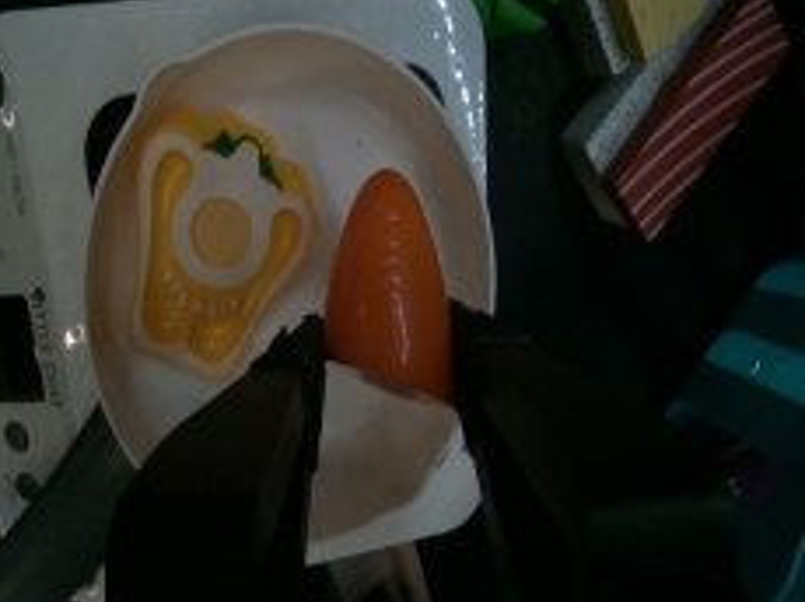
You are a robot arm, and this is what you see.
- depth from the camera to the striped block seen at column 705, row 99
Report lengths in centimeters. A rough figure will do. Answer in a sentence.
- The estimated depth of the striped block seen at column 705, row 99 from the camera is 19 cm.
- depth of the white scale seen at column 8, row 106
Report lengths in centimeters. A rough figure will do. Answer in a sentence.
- The estimated depth of the white scale seen at column 8, row 106 from the camera is 17 cm.
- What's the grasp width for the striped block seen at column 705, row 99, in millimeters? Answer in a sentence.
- Edge to edge, the striped block seen at column 705, row 99 spans 27 mm.
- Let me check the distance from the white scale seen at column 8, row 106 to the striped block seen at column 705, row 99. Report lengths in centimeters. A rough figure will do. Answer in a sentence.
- The distance of the white scale seen at column 8, row 106 from the striped block seen at column 705, row 99 is about 23 cm.
